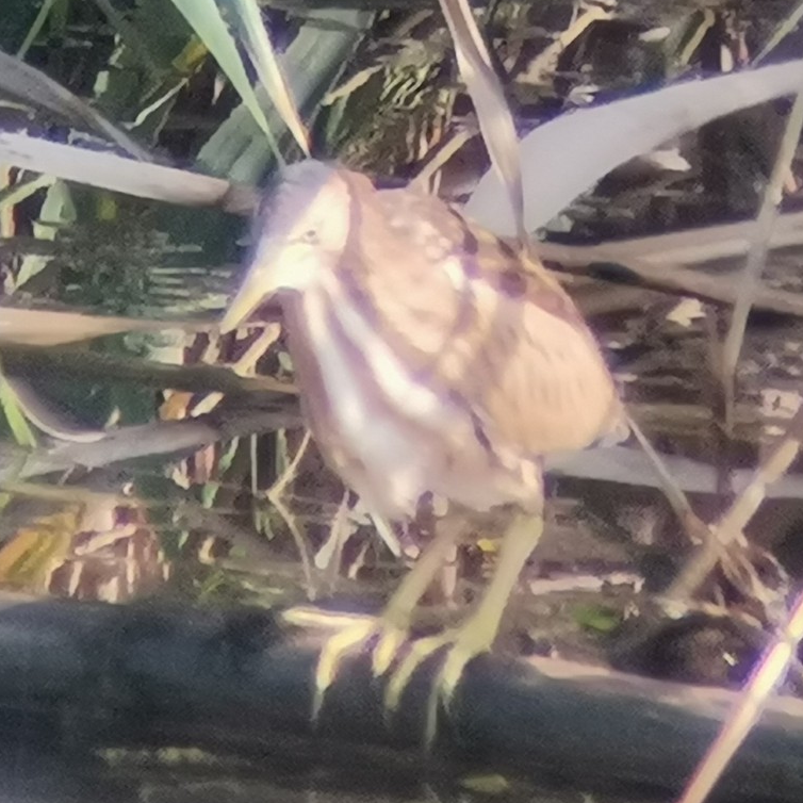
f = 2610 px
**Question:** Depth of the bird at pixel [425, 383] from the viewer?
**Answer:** Seen from the camera, the bird at pixel [425, 383] lies at a depth of 105.9 centimetres.

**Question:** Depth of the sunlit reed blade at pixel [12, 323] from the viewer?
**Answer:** Seen from the camera, the sunlit reed blade at pixel [12, 323] lies at a depth of 107.2 centimetres.

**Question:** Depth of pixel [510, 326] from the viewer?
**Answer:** Seen from the camera, pixel [510, 326] lies at a depth of 104.8 centimetres.

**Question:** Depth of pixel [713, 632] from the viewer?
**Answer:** Seen from the camera, pixel [713, 632] lies at a depth of 111.8 centimetres.

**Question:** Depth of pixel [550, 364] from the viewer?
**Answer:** Seen from the camera, pixel [550, 364] lies at a depth of 105.1 centimetres.

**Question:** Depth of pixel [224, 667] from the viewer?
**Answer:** Seen from the camera, pixel [224, 667] lies at a depth of 99.9 centimetres.

